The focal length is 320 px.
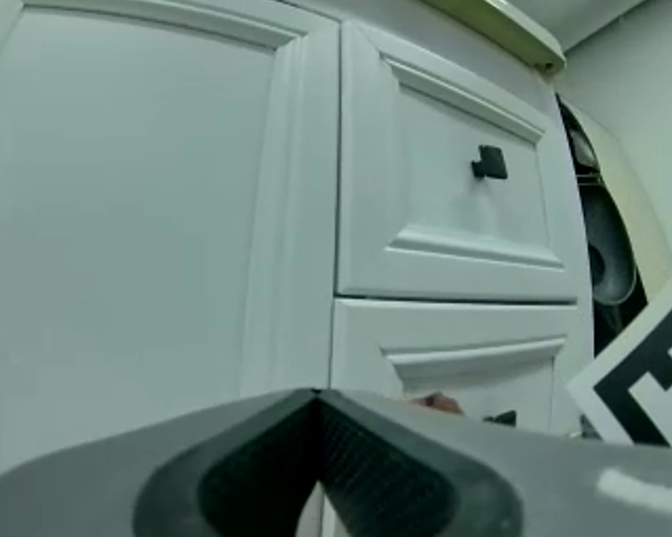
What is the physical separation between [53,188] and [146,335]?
0.316ft

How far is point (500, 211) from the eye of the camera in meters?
0.275

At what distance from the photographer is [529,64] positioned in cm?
35.8

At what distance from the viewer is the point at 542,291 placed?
0.922 ft

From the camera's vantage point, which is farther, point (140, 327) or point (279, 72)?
point (279, 72)

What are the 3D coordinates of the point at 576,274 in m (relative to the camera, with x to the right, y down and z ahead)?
(0.272, 0.013, 0.319)

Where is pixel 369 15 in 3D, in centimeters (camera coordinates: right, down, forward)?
(3.6, -23.2, 24.0)

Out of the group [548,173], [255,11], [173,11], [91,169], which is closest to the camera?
[91,169]

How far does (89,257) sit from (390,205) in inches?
7.36

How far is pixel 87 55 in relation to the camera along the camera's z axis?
0.140m

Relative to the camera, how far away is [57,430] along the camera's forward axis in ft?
0.398

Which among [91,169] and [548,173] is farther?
[548,173]

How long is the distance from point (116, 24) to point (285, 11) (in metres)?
0.128

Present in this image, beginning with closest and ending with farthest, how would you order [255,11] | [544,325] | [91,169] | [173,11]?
[91,169] → [173,11] → [255,11] → [544,325]

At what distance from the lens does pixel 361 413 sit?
0.310 ft

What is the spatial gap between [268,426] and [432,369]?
0.516 feet

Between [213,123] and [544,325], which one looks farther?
[544,325]

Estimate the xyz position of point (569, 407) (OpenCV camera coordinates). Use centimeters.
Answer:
(25.1, 15.4, 29.5)

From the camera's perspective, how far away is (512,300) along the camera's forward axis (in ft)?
0.853

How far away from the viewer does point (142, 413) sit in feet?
0.467

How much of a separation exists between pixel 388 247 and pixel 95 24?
25.6 centimetres

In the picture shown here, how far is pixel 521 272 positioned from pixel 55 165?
1.164 ft

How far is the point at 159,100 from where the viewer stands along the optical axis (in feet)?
0.525
